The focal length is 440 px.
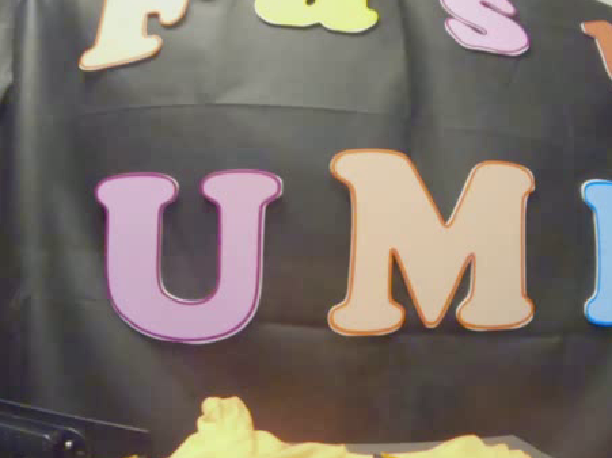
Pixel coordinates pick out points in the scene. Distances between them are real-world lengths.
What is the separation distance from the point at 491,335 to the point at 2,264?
801 millimetres

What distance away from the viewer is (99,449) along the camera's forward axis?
0.389m

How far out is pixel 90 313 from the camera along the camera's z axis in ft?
2.130

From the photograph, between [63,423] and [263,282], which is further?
[263,282]

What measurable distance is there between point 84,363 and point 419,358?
1.742 ft

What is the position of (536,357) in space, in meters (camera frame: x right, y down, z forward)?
(0.373, 0.219, 0.614)

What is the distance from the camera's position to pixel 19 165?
648 mm

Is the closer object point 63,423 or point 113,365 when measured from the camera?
point 63,423

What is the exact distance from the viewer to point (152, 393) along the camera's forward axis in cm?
61.4

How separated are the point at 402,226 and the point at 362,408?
0.309 meters

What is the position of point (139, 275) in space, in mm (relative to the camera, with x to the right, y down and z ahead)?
(-258, 79, 652)

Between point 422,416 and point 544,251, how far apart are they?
35.2 cm

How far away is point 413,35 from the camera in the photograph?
2.312 ft

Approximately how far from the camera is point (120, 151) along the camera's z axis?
67.0 cm

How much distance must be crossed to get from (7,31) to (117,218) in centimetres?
53.7

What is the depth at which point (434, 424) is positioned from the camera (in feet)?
1.951

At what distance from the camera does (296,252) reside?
2.075 ft

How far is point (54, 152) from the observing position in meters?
0.671

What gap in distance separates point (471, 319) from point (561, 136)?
40.3 centimetres

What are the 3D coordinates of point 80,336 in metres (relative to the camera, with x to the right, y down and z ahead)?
(-0.367, 0.194, 0.639)
